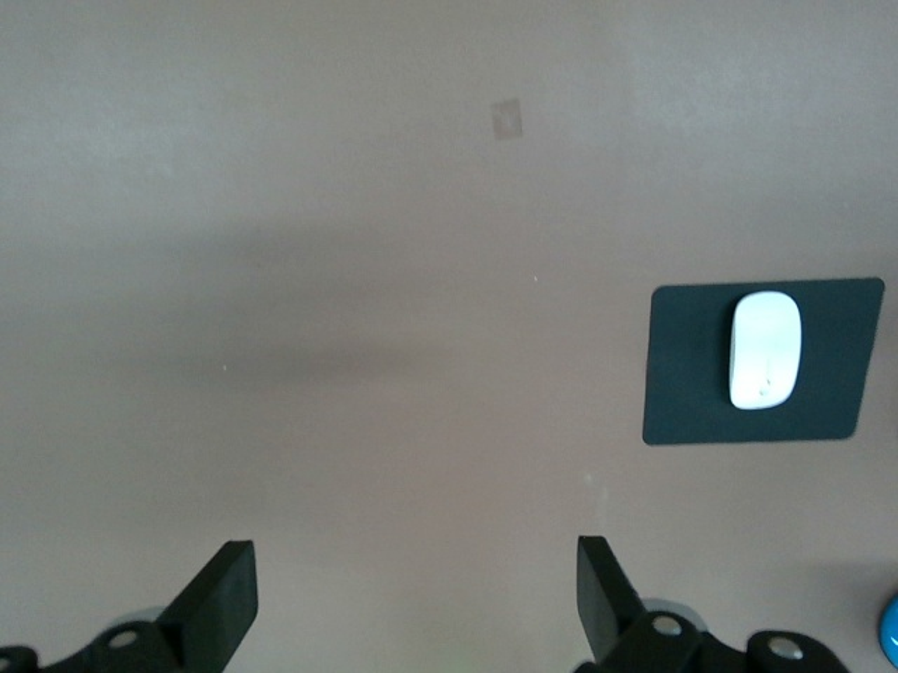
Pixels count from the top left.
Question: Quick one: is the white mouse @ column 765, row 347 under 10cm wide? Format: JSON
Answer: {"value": true}

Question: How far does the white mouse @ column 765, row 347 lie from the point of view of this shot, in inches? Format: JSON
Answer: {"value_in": 18.8}

